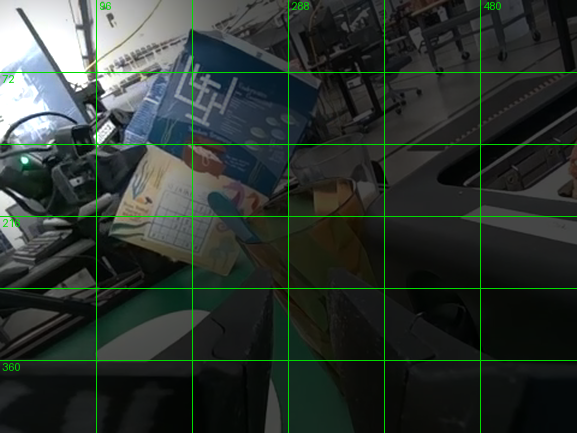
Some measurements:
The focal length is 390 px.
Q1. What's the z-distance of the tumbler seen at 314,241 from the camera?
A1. Roughly 23.9 cm

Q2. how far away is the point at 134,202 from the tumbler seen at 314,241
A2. Roughly 38.7 cm

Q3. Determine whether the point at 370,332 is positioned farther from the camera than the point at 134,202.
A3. No

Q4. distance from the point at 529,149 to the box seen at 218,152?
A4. Roughly 39.2 cm

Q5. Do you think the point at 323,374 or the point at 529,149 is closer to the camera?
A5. The point at 529,149

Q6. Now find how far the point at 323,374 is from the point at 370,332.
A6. Roughly 31.0 cm

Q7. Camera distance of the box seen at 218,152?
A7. Roughly 53.6 cm

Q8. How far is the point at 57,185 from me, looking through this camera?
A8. Roughly 52.1 cm

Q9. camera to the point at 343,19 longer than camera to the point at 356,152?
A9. Yes

